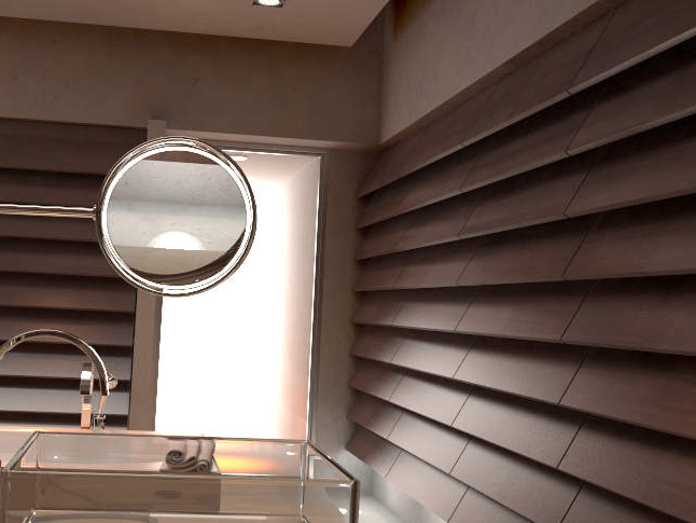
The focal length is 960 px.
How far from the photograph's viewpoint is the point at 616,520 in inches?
105

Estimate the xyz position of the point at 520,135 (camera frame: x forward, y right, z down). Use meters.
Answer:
(3.57, 0.63, -0.46)

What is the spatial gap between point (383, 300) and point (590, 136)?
2.62 m

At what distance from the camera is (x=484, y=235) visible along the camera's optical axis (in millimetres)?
3952

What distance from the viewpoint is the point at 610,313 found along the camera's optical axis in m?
2.75

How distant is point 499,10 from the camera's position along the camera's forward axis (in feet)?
12.5

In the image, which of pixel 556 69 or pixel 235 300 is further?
pixel 235 300

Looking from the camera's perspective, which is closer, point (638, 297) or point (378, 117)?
point (638, 297)

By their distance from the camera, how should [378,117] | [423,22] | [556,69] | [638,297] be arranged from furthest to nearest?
[378,117] > [423,22] > [556,69] > [638,297]

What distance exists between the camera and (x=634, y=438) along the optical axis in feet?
8.67

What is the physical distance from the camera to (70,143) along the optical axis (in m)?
5.27

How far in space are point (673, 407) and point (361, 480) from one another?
362 cm

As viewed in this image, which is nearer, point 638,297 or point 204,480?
point 204,480

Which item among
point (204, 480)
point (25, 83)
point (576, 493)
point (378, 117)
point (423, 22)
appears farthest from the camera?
point (378, 117)

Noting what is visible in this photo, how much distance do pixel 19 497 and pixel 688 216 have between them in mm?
1889

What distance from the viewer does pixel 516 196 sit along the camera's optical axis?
3.51m

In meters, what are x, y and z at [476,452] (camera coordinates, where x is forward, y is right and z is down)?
(3.76, 0.49, 0.73)

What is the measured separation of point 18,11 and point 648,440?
151 inches

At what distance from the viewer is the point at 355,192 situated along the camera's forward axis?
231 inches

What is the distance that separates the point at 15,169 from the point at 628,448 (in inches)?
150

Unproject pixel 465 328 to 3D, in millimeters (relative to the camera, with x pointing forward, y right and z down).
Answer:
(3784, 456, 259)

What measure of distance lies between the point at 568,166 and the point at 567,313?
1.66ft

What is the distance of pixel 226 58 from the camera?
5472 mm
